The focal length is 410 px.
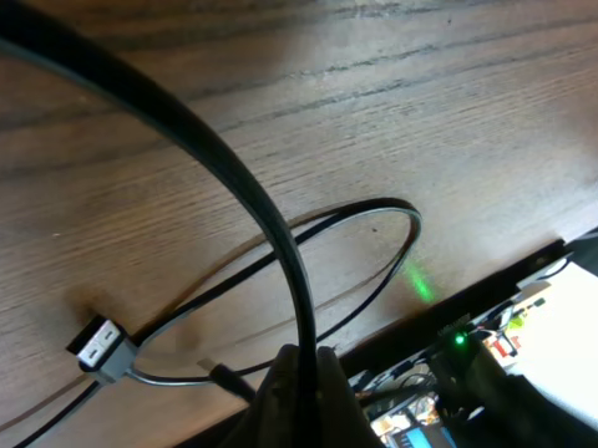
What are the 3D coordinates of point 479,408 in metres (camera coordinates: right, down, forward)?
(0.174, 0.179, 0.380)

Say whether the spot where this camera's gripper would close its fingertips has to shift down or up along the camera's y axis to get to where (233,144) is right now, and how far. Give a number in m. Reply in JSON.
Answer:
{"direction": "up", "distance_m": 0.051}

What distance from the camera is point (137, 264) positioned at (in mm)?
106

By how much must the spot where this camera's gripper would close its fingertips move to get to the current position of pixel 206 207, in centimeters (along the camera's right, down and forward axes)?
(-2.6, -3.8, 0.6)

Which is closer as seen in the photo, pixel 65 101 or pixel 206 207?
pixel 65 101

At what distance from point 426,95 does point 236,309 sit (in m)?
0.106

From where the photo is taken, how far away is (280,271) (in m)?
0.154

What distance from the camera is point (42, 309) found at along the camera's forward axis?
0.338ft

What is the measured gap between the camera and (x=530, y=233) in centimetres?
33.3

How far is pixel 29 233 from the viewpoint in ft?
0.267

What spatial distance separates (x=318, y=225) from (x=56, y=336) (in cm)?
8.4

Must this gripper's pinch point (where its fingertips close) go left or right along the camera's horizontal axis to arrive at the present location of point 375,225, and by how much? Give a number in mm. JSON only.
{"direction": "right", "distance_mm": 28}

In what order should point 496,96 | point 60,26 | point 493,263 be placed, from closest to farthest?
point 60,26
point 496,96
point 493,263

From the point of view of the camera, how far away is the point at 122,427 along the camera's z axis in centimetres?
21.4

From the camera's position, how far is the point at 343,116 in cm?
9.8

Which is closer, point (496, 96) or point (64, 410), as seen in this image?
point (496, 96)

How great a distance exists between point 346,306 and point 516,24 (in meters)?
0.172

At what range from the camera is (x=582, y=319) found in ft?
8.121

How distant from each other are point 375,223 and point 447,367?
31.2cm

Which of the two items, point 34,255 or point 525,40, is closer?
point 34,255

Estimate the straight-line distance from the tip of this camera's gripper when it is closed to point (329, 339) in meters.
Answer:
0.197

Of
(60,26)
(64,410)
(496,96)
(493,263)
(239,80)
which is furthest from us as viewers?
(493,263)

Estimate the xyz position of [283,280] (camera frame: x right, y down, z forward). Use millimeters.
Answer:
(-6, 23, 162)

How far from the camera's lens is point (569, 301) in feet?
8.281

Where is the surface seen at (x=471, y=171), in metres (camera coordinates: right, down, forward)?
(0.071, -0.022, 0.164)

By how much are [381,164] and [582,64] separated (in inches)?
3.24
